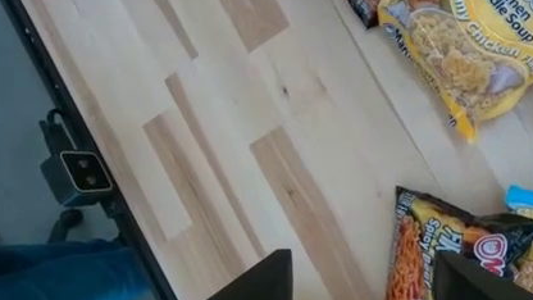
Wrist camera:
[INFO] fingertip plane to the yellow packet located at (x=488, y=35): 243 mm
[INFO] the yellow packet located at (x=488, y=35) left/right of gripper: right
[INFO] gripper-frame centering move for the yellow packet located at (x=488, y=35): right: 113 mm and up: 62 mm
